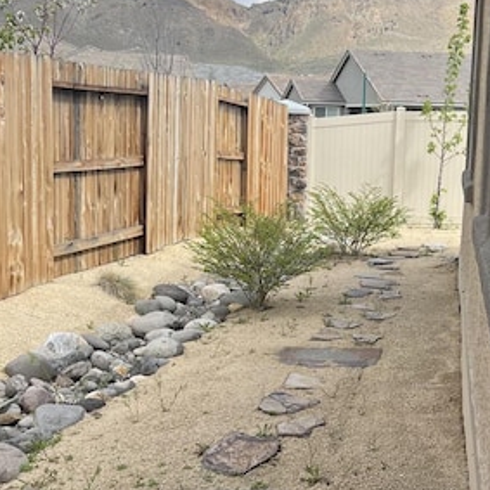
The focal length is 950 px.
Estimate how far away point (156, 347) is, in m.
7.000
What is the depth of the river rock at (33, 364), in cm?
639.1
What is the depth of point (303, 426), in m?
5.203
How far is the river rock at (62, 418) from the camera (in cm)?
547.3
